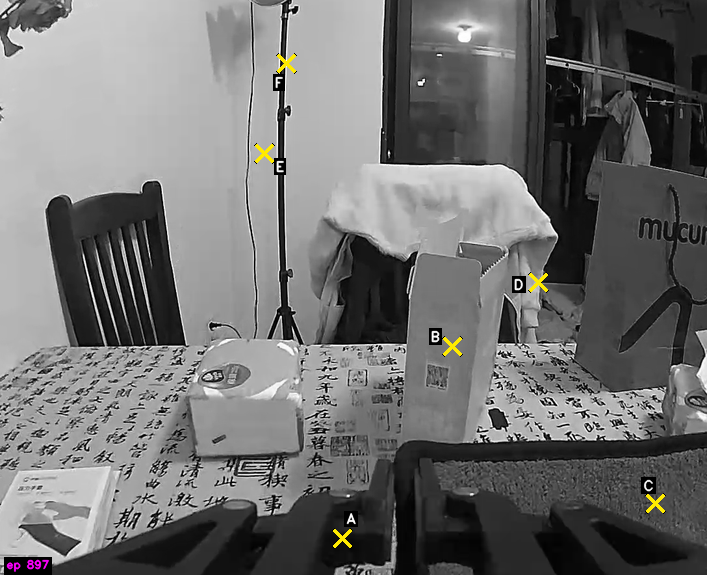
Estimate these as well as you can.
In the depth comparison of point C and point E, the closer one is point C.
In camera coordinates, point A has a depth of 8.5 cm.
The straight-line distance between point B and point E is 147.0 cm.
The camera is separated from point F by 166.1 cm.
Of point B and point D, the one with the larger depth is point D.
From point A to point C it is 15.1 cm.
